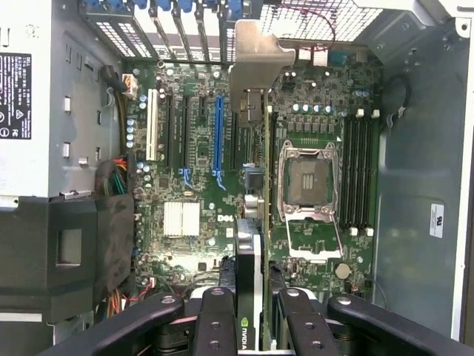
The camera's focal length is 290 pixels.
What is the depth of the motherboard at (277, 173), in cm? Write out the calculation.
Actual size ≈ 30.3 cm
Edges: (136, 167), (375, 178)
Size in the image = √((375 − 136)² + (178 − 167)²) = 239 px
Depth = focal length × actual size ÷ size in the image = 290 × 30.3 ÷ 239 = 36.8 cm
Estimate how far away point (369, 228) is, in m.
0.365
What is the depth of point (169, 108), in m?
0.361
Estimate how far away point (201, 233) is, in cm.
37.1
